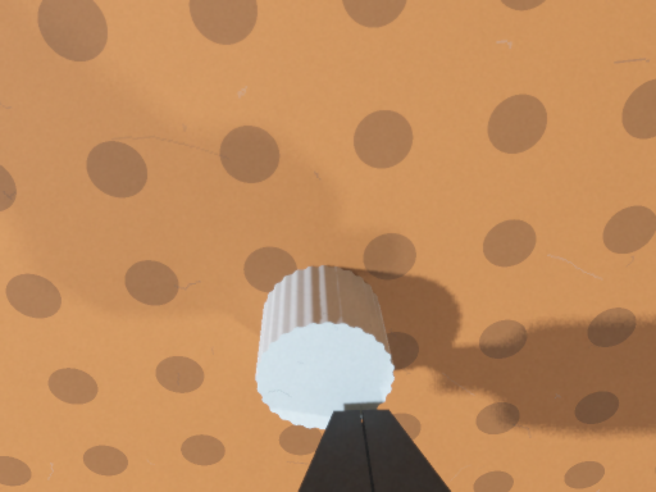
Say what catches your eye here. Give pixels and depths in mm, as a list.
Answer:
- cap [323,347]: 122 mm

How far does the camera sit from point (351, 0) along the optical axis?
0.112m

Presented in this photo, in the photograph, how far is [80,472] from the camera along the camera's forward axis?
0.175m

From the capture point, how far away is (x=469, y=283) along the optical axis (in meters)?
0.147

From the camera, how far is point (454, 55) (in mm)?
118

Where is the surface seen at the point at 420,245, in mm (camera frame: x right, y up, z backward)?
(25, 0, -141)

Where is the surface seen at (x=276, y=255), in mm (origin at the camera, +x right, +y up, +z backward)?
(-14, -3, -140)

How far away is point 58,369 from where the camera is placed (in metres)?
0.155

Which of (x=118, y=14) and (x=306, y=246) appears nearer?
(x=118, y=14)

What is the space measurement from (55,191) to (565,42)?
0.127 m

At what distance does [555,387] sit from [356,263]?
81mm

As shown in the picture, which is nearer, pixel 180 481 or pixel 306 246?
pixel 306 246

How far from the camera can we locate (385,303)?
0.489 feet

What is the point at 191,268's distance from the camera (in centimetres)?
14.1

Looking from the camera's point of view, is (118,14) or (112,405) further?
(112,405)

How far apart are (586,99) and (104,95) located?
0.372 feet

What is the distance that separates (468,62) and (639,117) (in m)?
0.046

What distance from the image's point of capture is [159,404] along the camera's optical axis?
0.163 m
